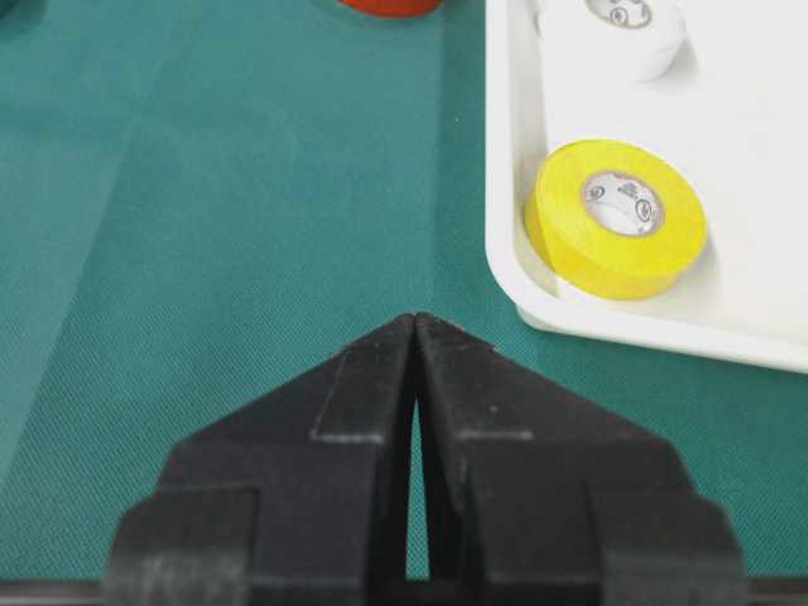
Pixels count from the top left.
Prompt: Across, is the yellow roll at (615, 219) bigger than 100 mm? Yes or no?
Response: No.

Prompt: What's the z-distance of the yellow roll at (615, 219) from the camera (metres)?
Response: 0.338 m from the camera.

